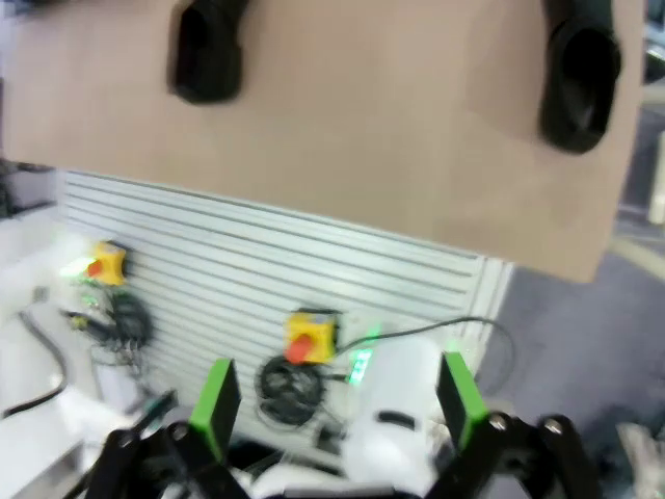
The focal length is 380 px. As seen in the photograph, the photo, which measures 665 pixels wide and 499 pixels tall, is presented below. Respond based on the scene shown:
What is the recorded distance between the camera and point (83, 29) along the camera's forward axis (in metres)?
0.48

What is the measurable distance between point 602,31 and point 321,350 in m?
0.58

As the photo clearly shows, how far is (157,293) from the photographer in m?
0.78

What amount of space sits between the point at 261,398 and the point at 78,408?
2.135 feet

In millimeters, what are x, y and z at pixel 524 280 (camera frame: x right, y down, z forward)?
(697, 83, 1257)

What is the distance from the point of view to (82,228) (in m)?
0.80

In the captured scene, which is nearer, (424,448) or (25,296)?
(424,448)

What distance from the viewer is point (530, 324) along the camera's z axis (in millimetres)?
1304

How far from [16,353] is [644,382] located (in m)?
2.43

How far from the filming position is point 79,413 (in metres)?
0.89

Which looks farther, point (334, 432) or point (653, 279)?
point (653, 279)

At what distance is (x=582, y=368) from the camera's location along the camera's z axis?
1.30 meters

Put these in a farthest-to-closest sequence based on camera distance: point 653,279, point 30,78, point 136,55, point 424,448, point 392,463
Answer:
point 653,279
point 30,78
point 136,55
point 424,448
point 392,463

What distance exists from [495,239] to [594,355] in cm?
131.2

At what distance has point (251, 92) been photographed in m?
0.44

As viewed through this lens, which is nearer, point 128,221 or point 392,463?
point 392,463

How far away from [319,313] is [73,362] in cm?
90.4

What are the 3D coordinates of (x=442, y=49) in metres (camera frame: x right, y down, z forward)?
(0.120, -0.227, 0.359)

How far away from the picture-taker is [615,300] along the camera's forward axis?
1.18 metres

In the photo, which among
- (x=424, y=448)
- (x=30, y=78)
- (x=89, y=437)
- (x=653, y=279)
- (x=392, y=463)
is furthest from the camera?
(x=653, y=279)

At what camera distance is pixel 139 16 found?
444 millimetres

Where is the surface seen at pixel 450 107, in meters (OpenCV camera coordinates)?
(0.129, -0.164, 0.379)

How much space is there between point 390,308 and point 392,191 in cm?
25.5
